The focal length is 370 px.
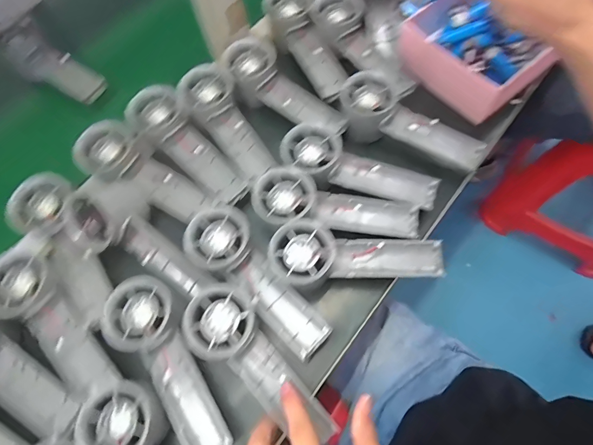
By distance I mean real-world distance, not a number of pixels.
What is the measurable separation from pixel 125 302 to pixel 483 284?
42.10 inches

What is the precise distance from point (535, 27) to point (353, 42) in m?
0.21

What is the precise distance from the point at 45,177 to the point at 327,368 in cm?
33.0

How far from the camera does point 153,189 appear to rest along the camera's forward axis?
39.1 cm

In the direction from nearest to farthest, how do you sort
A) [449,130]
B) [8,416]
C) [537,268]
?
[8,416] → [449,130] → [537,268]

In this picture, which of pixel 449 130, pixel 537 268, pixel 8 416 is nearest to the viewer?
pixel 8 416

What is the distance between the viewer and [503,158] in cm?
106.5

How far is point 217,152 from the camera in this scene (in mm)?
403

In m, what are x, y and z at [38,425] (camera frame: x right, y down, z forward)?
(-0.215, 0.169, 0.311)

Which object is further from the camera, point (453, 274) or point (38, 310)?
point (453, 274)

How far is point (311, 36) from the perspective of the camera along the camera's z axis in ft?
1.48

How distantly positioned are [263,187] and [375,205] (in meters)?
0.11

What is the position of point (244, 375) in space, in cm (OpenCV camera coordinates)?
(-4.4, 13.2, 32.2)

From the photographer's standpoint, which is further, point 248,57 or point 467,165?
point 248,57

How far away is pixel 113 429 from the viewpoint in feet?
0.97

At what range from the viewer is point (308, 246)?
0.34 metres

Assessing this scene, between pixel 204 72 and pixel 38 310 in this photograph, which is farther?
pixel 204 72

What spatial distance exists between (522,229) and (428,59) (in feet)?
2.67

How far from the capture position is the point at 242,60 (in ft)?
1.41

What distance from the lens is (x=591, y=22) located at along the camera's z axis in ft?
0.90

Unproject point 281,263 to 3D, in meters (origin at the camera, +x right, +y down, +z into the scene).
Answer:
(-0.014, 0.037, 0.337)

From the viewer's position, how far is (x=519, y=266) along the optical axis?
42.96 inches

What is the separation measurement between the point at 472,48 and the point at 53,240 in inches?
19.36
